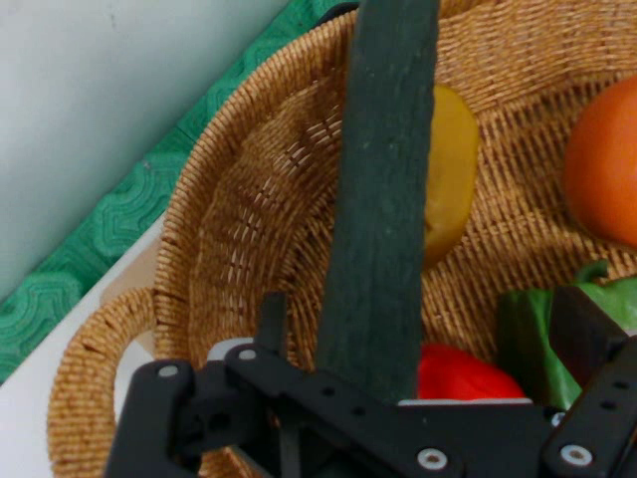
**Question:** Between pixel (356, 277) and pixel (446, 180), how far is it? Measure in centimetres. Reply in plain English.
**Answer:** Just about 8.1 centimeters.

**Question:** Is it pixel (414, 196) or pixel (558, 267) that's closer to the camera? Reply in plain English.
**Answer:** It's pixel (414, 196).

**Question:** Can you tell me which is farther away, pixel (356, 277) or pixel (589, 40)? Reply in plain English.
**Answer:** Pixel (589, 40) is farther.

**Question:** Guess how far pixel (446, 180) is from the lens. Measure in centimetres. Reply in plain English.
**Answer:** Around 26.5 centimeters.

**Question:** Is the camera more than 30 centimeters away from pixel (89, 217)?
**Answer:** yes

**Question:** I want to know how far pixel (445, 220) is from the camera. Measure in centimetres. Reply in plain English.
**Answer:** I'd say 26.4 centimeters.

